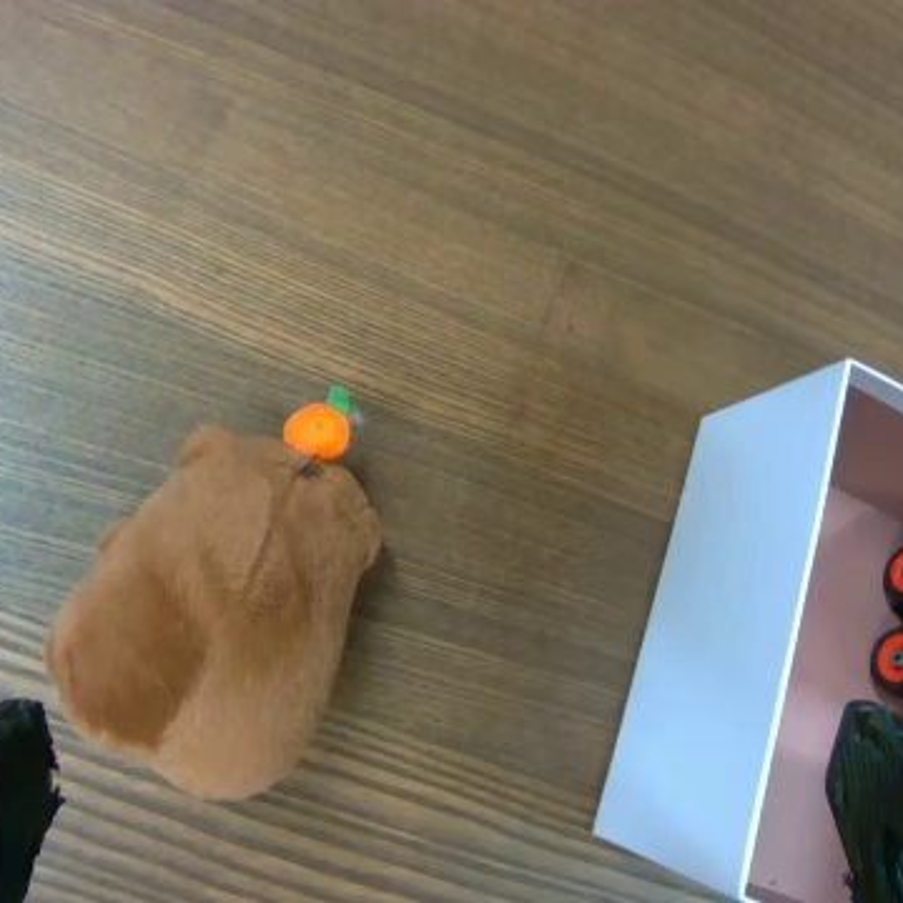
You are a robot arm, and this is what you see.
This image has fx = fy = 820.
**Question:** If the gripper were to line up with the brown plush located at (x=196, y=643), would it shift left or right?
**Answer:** The brown plush located at (x=196, y=643)? left.

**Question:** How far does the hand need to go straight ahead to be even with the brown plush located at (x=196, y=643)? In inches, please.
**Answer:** 4.0 inches.

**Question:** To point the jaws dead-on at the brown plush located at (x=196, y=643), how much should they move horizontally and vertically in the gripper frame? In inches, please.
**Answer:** Move the gripper 2.6 inches to the left and 2.7 inches down.

